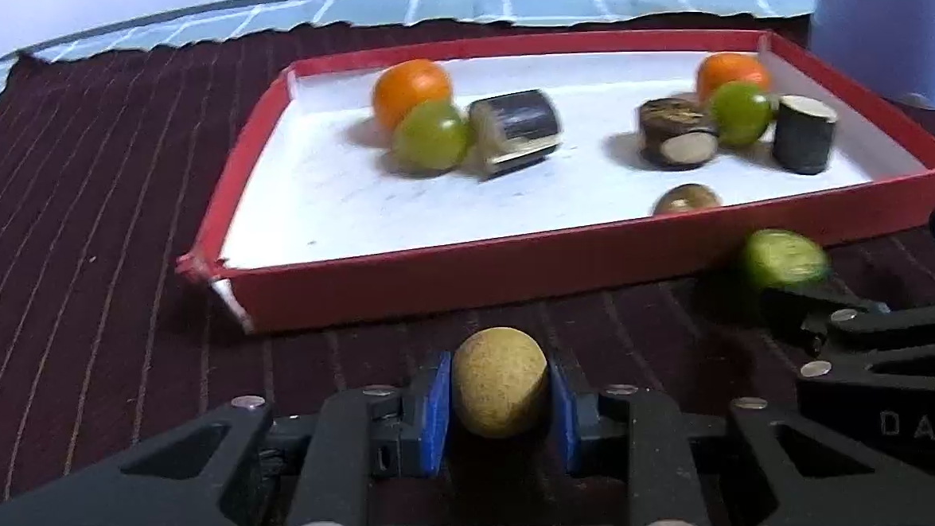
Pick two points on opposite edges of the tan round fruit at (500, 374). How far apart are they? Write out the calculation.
Actual span ≈ 2.8 cm
Edge pixels: (500, 327), (500, 439)
Span in the image = 439 − 327 = 112 px
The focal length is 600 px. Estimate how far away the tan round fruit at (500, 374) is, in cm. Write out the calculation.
Depth = focal length × actual span ÷ span in the image = 600 × 2.8 ÷ 112 = 15.0 cm
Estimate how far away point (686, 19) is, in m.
0.457
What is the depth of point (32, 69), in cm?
48.6
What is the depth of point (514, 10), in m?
0.526
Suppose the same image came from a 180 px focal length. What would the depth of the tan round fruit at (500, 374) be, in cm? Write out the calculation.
Depth = focal length × actual span ÷ span in the image = 180 × 2.8 ÷ 112 = 4.5 cm
